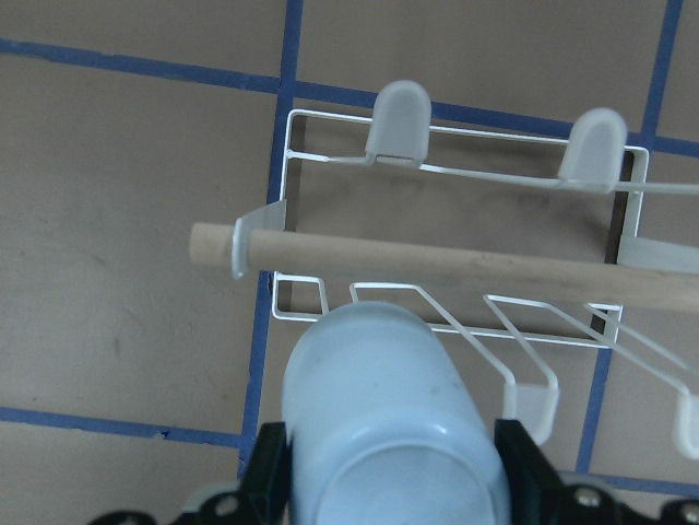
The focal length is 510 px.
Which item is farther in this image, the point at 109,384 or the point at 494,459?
the point at 109,384

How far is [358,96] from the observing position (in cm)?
32.0

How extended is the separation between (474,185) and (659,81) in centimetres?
13.5

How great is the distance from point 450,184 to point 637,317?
16.0 cm

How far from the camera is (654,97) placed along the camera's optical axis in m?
0.327

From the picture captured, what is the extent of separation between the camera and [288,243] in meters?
0.159

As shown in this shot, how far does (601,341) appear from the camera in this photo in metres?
0.347

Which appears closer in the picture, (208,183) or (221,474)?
(208,183)

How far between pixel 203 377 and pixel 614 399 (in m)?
0.286

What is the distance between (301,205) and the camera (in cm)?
32.9

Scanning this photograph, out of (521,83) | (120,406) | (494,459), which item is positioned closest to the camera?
(494,459)

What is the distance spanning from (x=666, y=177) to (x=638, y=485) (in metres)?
0.221

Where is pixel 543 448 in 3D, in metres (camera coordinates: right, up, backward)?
(0.136, -0.133, -0.361)

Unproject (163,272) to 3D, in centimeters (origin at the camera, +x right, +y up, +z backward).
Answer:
(-12.4, -0.7, -33.3)

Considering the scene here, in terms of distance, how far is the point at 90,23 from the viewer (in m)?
0.309

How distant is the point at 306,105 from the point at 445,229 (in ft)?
0.392

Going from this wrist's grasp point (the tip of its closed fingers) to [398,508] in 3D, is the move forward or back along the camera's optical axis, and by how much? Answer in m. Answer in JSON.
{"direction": "back", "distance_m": 0.039}

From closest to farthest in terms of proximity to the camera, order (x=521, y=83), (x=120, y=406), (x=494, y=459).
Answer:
(x=494, y=459) → (x=521, y=83) → (x=120, y=406)

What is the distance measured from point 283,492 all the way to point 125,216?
247mm

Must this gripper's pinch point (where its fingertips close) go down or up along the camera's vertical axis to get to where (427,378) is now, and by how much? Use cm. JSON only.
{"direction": "up", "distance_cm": 2.6}

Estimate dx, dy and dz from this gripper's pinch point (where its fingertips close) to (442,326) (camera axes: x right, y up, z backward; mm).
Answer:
(50, 15, -183)

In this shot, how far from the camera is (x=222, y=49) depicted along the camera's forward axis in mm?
314

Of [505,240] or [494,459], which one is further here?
[505,240]

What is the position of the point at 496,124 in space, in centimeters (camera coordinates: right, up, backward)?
(9.3, 8.9, -32.6)

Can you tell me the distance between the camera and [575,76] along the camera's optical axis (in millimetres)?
323

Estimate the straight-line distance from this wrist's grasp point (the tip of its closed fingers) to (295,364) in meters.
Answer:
0.041

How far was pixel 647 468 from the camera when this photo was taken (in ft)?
1.202
